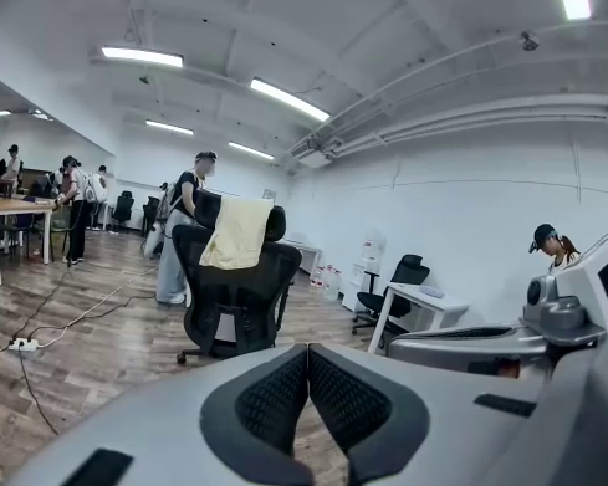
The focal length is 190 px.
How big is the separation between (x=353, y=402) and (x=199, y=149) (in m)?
5.971

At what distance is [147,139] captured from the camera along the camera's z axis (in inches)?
148.26

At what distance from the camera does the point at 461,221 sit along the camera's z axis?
70.41 inches

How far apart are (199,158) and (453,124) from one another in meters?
2.789

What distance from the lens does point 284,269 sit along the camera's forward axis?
0.713 meters

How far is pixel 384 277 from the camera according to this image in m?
2.566

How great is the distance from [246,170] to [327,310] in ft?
15.248

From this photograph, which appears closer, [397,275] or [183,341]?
[183,341]

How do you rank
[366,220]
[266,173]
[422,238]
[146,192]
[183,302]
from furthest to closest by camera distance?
1. [266,173]
2. [146,192]
3. [366,220]
4. [422,238]
5. [183,302]

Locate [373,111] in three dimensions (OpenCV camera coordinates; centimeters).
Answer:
(113.1, -218.5, 265.2)

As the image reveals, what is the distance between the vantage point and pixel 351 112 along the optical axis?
9.758 feet

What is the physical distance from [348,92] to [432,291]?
10.023 feet

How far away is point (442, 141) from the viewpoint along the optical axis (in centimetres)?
212.5

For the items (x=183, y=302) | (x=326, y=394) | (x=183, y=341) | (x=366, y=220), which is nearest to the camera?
(x=326, y=394)

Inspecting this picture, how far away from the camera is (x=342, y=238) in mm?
3533

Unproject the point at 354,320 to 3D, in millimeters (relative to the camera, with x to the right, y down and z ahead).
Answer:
(671, 1011, 2293)

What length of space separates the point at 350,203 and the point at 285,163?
2.862 metres

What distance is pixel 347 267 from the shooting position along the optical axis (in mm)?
3255

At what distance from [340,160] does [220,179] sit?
10.830ft

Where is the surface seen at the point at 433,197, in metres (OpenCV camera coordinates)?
(1.697, -0.626, 2.160)

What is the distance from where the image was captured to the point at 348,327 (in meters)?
2.089

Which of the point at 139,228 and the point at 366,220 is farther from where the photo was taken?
the point at 139,228

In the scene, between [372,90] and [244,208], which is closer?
[244,208]
